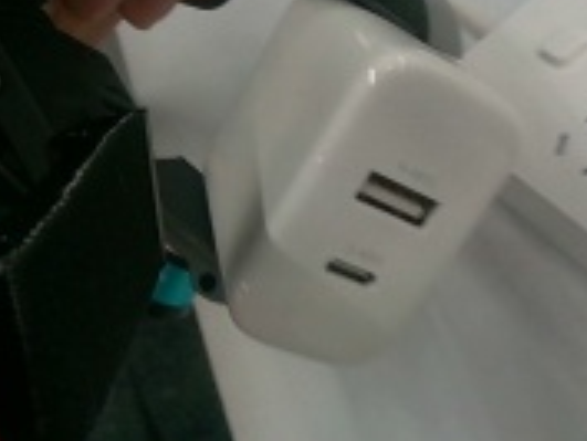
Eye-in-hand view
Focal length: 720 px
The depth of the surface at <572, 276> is 211 mm.
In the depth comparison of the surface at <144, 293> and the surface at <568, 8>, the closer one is the surface at <144, 293>.
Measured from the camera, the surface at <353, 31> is 121 mm away.
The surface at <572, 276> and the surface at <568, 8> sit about 90 mm from each other.
